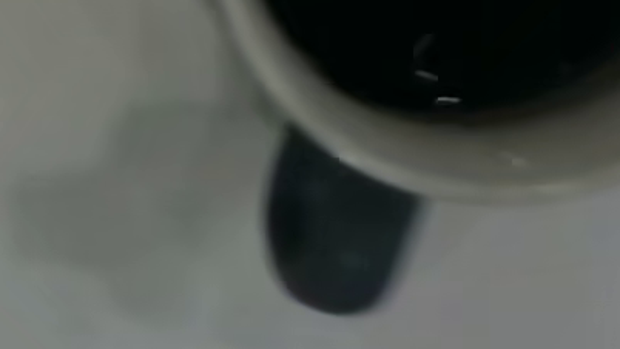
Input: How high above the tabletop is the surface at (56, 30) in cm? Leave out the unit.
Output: 0.0
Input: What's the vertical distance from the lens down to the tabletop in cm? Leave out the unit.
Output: 23.0
